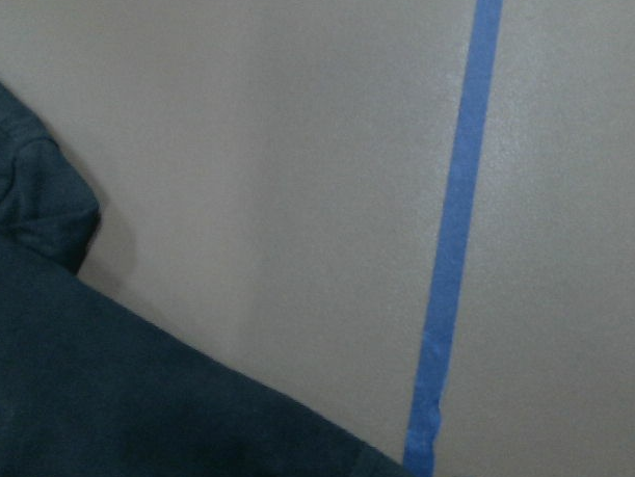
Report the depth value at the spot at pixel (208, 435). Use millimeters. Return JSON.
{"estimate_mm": 153}
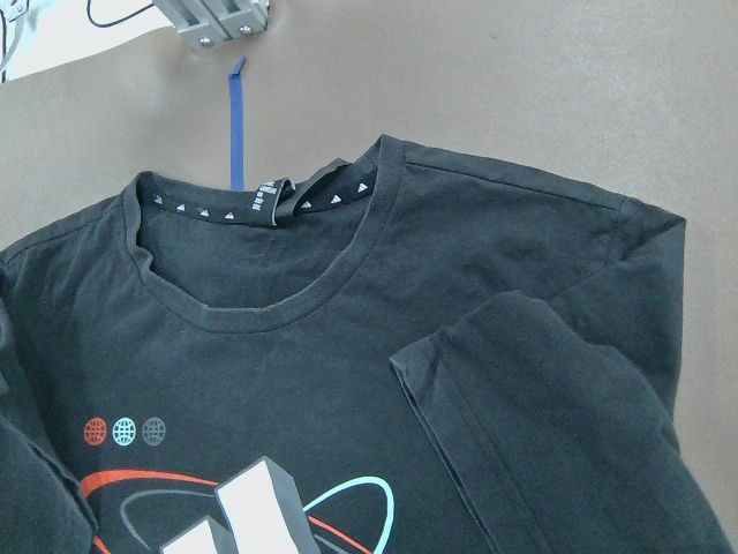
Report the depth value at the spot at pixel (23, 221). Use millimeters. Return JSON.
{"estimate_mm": 425}
